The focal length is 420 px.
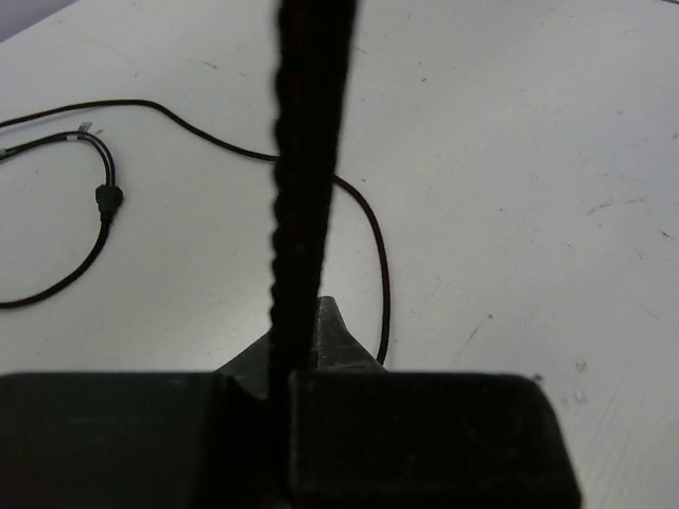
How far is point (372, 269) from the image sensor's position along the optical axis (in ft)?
0.81

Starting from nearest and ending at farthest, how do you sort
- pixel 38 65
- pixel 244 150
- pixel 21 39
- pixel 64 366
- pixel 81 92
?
pixel 64 366, pixel 244 150, pixel 81 92, pixel 38 65, pixel 21 39

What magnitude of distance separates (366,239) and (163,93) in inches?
9.22

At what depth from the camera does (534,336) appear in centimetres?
21.6

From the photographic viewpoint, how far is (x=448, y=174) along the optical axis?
277 mm

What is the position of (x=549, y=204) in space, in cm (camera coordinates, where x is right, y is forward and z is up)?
(13.5, 25.6, 3.4)

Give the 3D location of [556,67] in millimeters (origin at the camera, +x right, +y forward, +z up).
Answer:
(174, 319, 148)

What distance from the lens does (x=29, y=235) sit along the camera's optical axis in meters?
0.29

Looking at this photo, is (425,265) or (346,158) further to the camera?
(346,158)

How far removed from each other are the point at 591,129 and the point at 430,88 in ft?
0.39

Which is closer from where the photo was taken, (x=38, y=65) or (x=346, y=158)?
(x=346, y=158)

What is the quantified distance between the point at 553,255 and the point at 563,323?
0.139 ft

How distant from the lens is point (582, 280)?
22.8 cm

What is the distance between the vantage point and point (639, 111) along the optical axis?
0.29 meters

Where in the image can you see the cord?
(307, 160)

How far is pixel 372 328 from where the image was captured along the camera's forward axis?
229mm

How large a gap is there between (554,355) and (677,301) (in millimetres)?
74

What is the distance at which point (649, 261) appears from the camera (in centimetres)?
22.9
